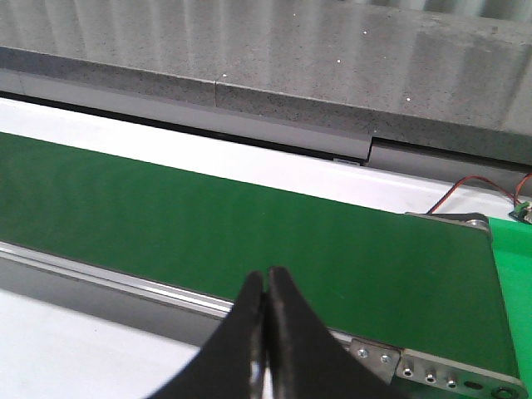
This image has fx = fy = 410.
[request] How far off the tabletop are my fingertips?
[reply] 22.8 cm
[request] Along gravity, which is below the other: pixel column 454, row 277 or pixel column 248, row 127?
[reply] Pixel column 248, row 127
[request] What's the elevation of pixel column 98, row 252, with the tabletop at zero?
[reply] 6.9 cm
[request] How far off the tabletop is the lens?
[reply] 32.3 cm
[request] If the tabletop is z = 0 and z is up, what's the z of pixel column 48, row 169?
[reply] 6.6 cm
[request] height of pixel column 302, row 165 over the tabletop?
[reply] 0.0 cm
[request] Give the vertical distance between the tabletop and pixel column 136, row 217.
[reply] 6.9 cm
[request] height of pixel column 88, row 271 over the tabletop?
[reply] 6.0 cm
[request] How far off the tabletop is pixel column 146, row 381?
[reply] 0.0 cm
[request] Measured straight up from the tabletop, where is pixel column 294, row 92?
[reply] 9.3 cm
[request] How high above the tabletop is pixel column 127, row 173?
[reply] 6.8 cm
